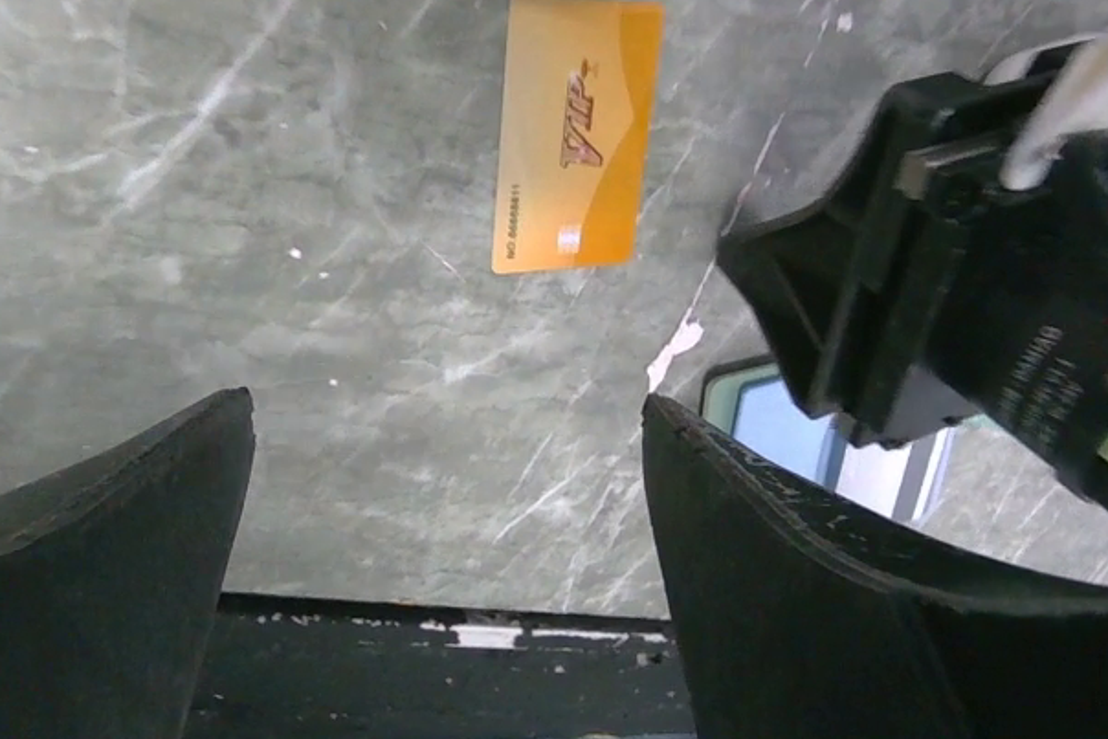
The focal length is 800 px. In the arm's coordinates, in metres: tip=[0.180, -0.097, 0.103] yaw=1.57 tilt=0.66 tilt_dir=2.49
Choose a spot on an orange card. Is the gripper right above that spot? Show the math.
Orange card: at (584, 43)
Spot straight below the gripper: (312, 260)
Gap right in the image ≈ 0.087 m
Gap up in the image ≈ 0.060 m
Image right, in the arm's axes = (cos(yaw), sin(yaw)) = (cos(1.57), sin(1.57)) = (0.001, 1.000)
Image up, in the arm's axes = (-sin(yaw), cos(yaw)) = (-1.000, 0.001)
Move = gap right · image right + gap up · image up = 0.087 · (0.001, 1.000) + 0.060 · (-1.000, 0.001) = (-0.060, 0.087) m
Goal = tip + move = (0.180, -0.097) + (-0.060, 0.087) = (0.120, -0.010) m
Distance to move = √((-0.060)² + 0.087²) = 0.106 m
Lined up (within 0.02 m)? 0.106 ≥ 0.02, so no
